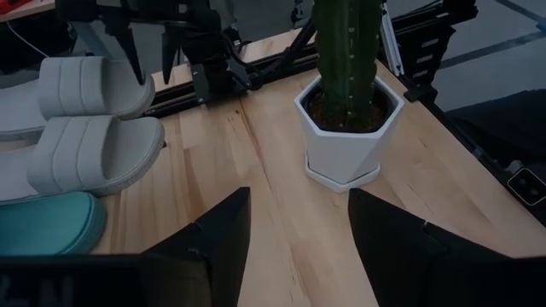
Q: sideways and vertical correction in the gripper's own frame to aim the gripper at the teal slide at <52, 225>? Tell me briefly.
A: Move 24.3 cm to the left and 11.0 cm down.
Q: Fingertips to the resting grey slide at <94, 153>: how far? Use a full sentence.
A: The gap between the jaw tips and the resting grey slide at <94, 153> is about 29.4 cm.
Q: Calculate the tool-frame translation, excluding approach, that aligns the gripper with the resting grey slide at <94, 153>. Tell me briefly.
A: It's 21.5 cm to the left and 4.8 cm down.
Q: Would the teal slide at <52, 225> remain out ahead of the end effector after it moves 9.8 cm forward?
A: yes
